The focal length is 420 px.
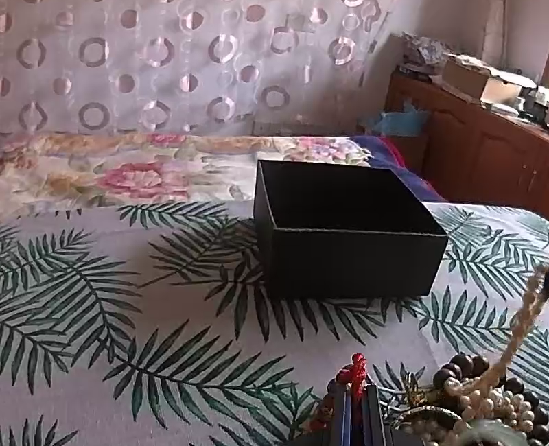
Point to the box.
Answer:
[349, 232]

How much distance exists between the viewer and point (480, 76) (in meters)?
1.649

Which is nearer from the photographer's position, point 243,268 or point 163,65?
point 243,268

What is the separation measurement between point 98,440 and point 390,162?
1.402 meters

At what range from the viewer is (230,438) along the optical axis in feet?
0.628

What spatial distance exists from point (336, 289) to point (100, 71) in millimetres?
1970

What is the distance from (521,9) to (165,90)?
186.8 centimetres

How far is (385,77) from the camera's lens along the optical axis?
226.1cm

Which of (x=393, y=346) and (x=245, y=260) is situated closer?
(x=393, y=346)

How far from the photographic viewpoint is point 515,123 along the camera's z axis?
1465 millimetres

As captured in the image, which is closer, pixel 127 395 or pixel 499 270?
pixel 127 395

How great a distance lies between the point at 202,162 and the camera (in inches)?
51.02

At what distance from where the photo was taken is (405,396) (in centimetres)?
21.7

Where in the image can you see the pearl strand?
[522, 324]

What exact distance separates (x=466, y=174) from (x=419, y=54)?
789 mm

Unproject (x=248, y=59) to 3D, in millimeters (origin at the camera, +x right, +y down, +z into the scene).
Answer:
(-160, -831, 2039)

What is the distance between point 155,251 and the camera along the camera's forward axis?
335 mm

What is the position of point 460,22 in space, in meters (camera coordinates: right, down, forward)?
(1.020, -1.241, 2.137)

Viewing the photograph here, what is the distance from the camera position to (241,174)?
1.232 meters
